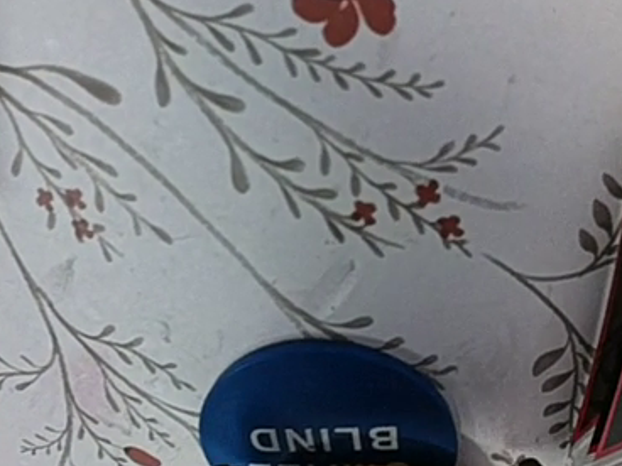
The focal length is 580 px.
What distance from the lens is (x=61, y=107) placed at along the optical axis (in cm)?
8.6

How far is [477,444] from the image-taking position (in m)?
0.10

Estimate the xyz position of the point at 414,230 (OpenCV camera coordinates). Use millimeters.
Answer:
(16, 0, 86)

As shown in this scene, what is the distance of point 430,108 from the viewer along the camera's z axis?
0.258 ft

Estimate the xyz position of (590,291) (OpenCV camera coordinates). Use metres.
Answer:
(0.045, 0.010, 0.086)

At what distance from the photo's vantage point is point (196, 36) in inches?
3.11

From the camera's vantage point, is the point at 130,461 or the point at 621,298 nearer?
the point at 621,298

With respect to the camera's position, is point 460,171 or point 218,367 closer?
point 460,171

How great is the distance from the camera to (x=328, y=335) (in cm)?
9.6

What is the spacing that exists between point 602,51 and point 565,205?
0.02 metres

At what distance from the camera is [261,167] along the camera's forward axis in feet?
0.28

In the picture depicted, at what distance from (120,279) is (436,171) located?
0.06 meters

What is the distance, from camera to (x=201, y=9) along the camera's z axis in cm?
7.7

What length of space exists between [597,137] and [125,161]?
73 mm

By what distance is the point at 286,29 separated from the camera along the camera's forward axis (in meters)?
0.08

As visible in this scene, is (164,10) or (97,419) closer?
(164,10)

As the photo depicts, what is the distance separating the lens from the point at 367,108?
8.0 cm

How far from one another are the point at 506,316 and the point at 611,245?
2.1 cm

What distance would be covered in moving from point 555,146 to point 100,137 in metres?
0.07

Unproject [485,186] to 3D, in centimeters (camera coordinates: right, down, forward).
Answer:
(2.6, -0.7, 8.2)
